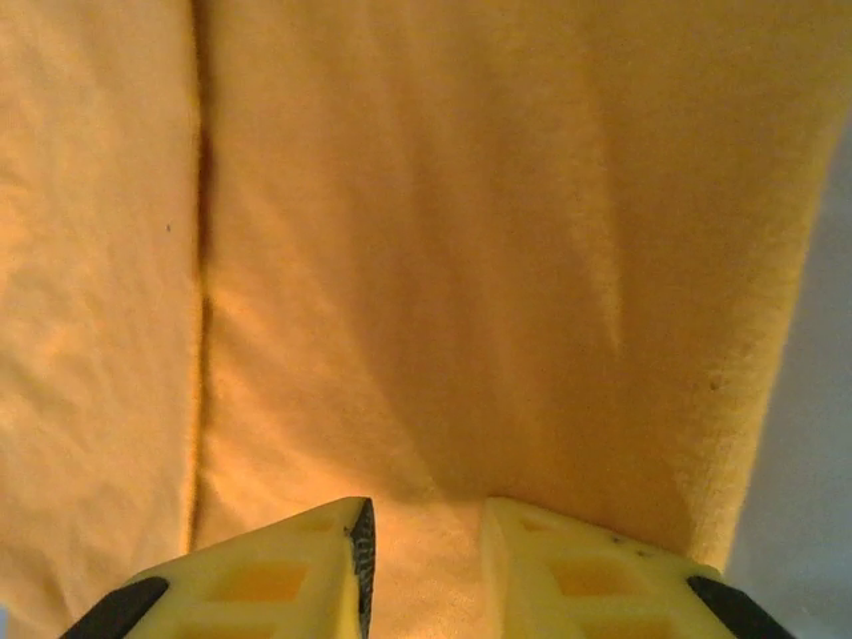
What vertical jog, in the end effector's frame, puts the fingertips in line with the orange t-shirt at (466,266) in centimeters? Roughly is fine. Tell me briefly. Answer: A correction of 5 centimetres up.
Can you tell how far the orange t-shirt at (466,266) is from the camera in centimeters? Roughly is fine. Tell me briefly. Answer: Estimated at 8 centimetres.
